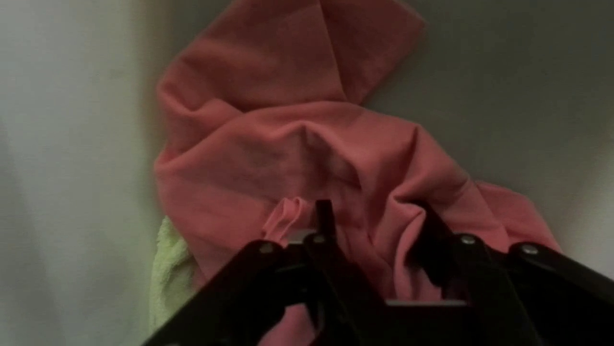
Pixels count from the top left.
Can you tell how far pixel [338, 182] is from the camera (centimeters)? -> 16.2 centimeters
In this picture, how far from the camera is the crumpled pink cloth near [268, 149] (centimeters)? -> 15.5 centimeters
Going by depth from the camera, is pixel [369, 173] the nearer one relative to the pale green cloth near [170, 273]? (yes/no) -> Yes
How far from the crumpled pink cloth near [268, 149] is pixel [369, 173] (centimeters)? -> 4.5 centimeters
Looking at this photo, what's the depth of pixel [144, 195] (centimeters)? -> 18.3 centimeters
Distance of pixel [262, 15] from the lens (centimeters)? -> 14.5 centimeters
